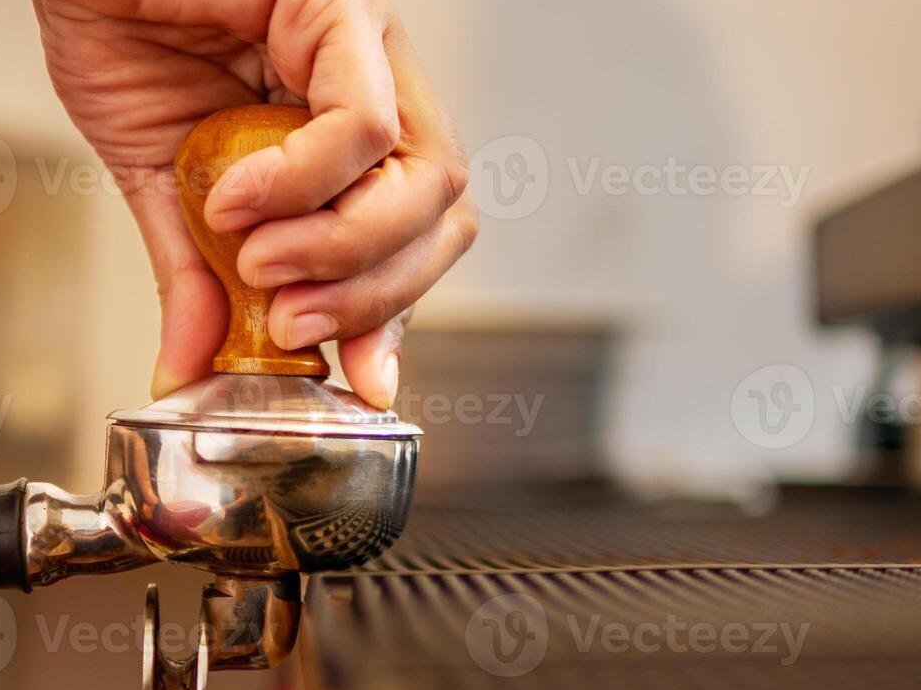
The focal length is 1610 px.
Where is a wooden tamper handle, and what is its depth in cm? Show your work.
Location: (226, 248)
Edges: (221, 113), (260, 371)
Size in the image = sqrt((260 - 221)**2 + (371 - 113)**2) = 261 px
Physical size ~ 6.4 cm
Distance from the camera = focal length * physical size / size in the image = 1610 * 6.4 / 261 = 39.5 cm
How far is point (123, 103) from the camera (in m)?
0.505
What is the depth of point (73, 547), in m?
0.377
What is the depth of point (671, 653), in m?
0.369
